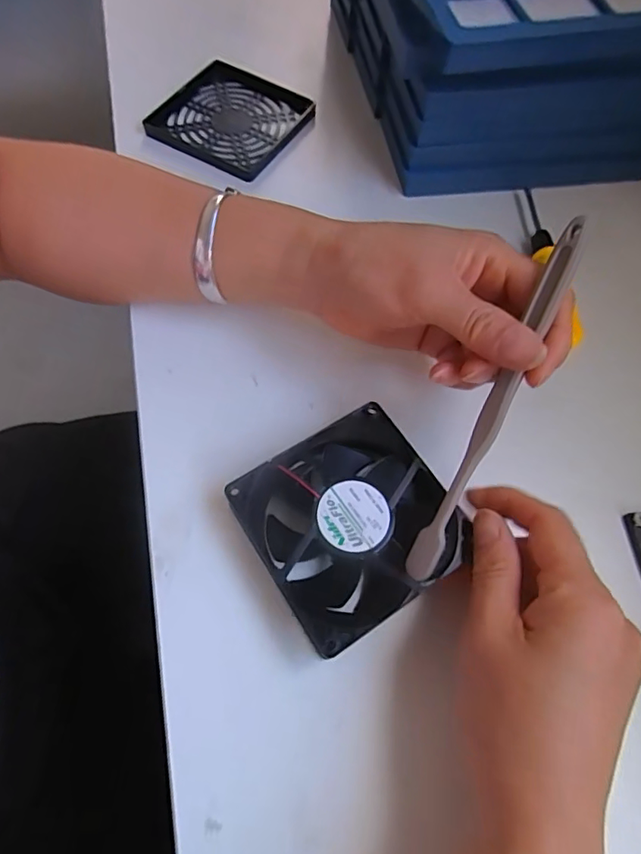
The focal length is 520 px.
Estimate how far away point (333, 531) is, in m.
0.240
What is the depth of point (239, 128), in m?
0.395
